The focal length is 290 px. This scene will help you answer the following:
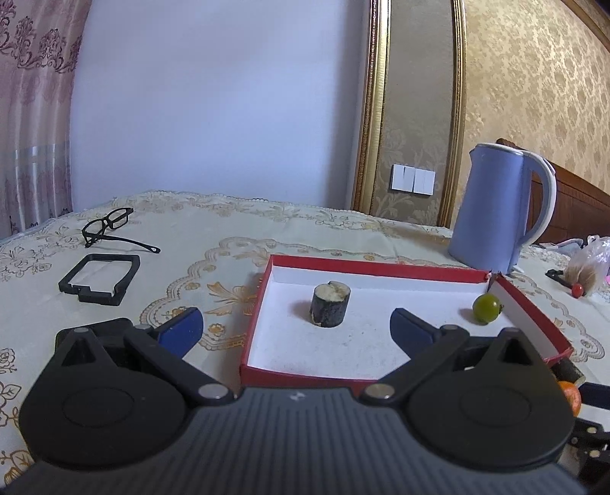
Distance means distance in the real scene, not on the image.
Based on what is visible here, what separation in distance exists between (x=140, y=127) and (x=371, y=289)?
3.456 ft

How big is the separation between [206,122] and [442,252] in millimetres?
890

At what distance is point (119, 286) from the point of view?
269mm

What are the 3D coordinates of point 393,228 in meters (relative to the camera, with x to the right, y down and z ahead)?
(0.224, -0.028, 0.636)

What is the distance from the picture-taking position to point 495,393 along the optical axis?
4.9 centimetres

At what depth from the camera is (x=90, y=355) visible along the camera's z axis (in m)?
0.069

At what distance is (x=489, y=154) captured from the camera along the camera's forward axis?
40.7 centimetres

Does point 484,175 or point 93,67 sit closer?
point 484,175

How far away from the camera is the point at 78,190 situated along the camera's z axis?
0.986 meters

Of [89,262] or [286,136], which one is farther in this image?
[286,136]

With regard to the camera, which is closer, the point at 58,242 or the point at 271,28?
the point at 58,242

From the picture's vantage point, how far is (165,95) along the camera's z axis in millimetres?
902

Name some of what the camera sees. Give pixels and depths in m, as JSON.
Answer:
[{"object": "red tray", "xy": [381, 269], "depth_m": 0.338}, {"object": "green tomato", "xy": [487, 308], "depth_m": 0.265}]

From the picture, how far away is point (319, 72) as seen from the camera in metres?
0.910

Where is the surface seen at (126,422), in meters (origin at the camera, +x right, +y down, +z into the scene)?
(-0.036, 0.038, 0.043)

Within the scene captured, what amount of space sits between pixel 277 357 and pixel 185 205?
531mm

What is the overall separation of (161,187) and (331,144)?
0.673m

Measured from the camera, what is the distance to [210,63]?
0.877m
